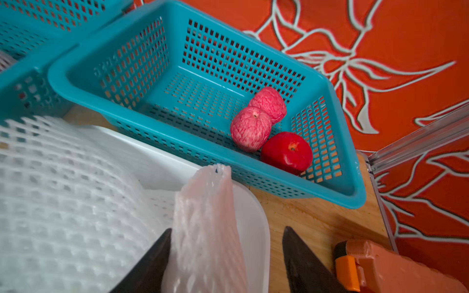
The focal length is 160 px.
Prompt: Does a 9.2 cm opening suffice to grasp the bare pink apple at (251, 124) across its width? (Y/N)
Response: Y

Prompt: closest to cam between the teal basket at (168, 71) and the bare red apple at (287, 153)? Tell me briefly.
Response: Looks like the bare red apple.

Prompt: Compute the depth of the bare pink apple at (251, 124) in camera coordinates. Tell me briefly.
Response: I'd say 25 cm.

Prompt: Now find how far the bare pink apple at (251, 124) is from the teal basket at (168, 71). Tell me briefly.
Response: About 21 cm.

